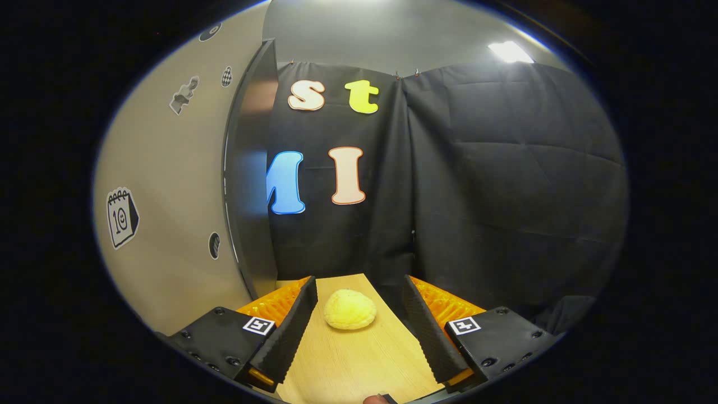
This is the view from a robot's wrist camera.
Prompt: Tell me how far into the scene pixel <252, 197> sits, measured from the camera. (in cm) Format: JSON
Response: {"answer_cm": 35.5}

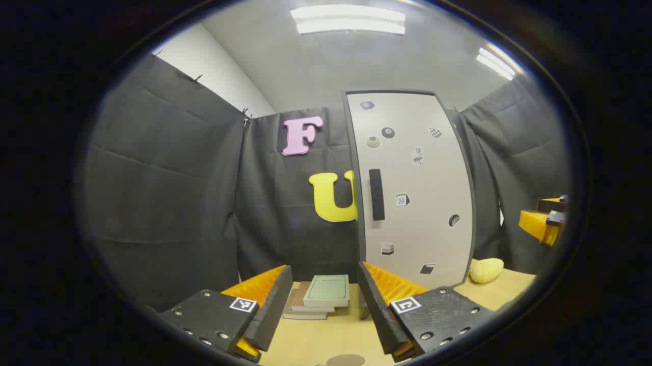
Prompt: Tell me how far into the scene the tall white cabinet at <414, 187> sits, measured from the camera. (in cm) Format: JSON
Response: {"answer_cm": 42.4}

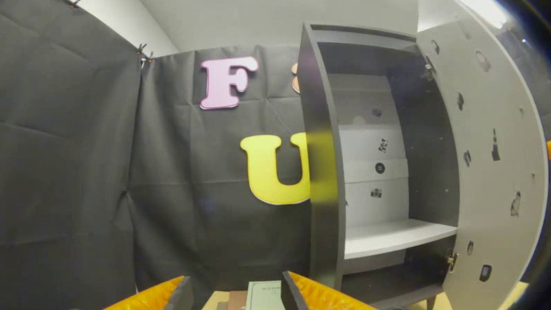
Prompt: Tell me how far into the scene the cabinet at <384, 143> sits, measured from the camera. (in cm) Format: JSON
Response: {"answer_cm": 77.0}

